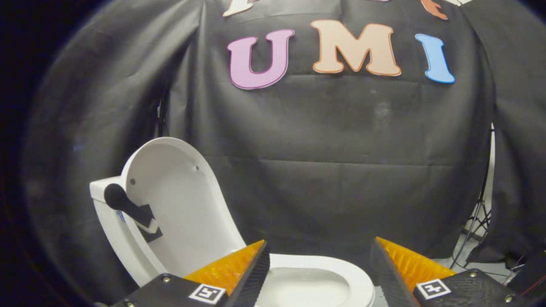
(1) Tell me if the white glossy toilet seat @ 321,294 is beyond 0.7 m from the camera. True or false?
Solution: false
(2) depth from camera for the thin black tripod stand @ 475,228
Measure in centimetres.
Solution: 63 cm
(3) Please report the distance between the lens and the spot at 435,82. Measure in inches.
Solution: 22 in
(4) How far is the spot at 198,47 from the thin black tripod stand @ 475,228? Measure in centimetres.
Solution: 203 cm
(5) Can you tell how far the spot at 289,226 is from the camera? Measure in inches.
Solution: 30 in
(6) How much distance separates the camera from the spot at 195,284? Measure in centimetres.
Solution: 8 cm
